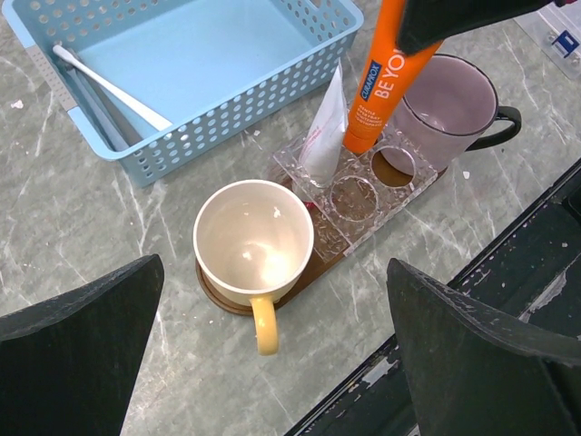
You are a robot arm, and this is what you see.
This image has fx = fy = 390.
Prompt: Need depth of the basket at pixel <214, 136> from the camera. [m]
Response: 0.403 m.

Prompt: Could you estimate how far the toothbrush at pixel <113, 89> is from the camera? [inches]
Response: 16.5 in.

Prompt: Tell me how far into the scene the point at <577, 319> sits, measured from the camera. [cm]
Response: 39.9 cm.

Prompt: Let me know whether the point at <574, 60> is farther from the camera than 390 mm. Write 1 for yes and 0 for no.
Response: 1

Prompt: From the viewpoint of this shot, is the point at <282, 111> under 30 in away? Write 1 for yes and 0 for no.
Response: 1

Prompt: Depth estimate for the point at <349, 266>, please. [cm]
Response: 39.7 cm.

